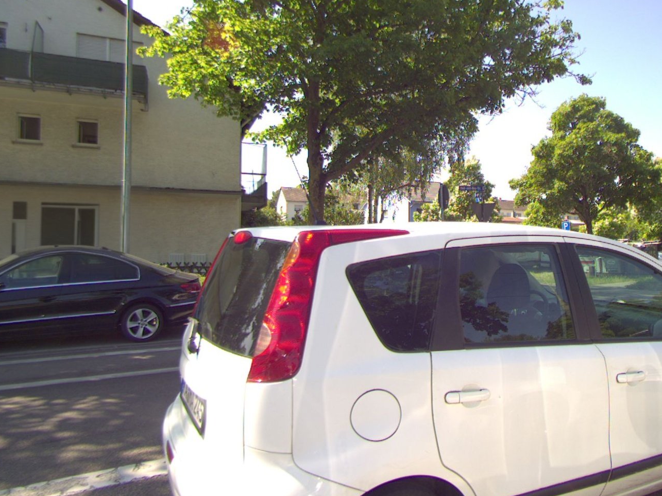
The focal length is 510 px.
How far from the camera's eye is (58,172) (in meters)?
17.3

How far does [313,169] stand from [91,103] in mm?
8952

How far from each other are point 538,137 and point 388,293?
26507 millimetres

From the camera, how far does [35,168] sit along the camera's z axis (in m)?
17.1

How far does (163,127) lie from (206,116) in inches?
58.9

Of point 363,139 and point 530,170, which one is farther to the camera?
point 530,170

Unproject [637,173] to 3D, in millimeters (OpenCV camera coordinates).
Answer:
(17217, -4044, 26803)

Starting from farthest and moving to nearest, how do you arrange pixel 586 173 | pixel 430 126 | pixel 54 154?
pixel 586 173 → pixel 54 154 → pixel 430 126

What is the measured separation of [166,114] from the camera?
18122 mm

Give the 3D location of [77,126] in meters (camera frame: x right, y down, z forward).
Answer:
(-8.52, -3.96, 18.14)

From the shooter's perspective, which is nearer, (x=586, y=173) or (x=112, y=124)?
(x=112, y=124)

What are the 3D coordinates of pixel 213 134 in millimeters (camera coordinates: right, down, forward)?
(-4156, -3922, 18609)

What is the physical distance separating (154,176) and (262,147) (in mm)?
4292

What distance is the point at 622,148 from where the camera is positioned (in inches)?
1003

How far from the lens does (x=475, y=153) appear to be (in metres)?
46.1

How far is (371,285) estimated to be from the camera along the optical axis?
332 centimetres

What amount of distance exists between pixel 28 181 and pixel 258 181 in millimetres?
7817

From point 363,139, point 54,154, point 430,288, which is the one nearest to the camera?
point 430,288

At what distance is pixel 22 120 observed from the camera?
1840cm

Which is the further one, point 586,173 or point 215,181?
point 586,173

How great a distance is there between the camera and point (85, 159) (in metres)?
17.5

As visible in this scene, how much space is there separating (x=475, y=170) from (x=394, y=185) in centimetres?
2625

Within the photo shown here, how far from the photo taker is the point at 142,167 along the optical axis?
707 inches
